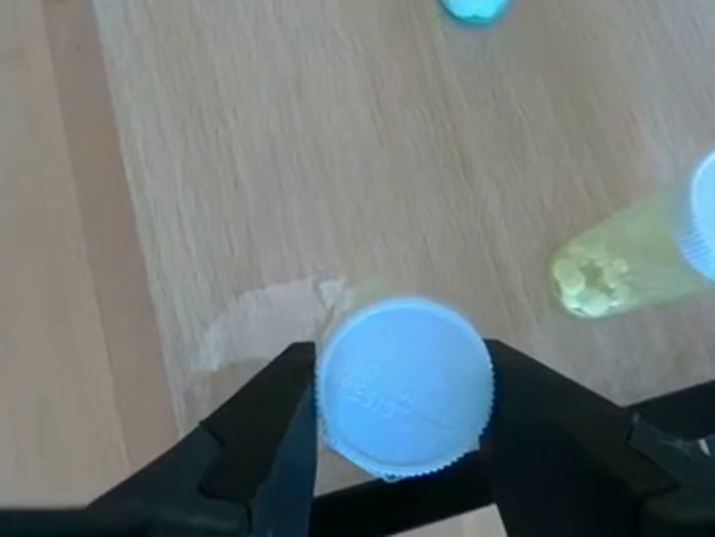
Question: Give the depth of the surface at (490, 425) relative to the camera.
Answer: 9.4 cm

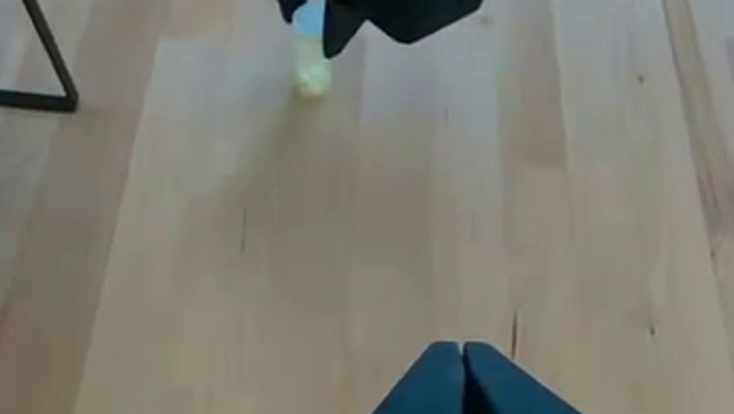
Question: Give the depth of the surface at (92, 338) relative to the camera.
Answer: 37.9 cm

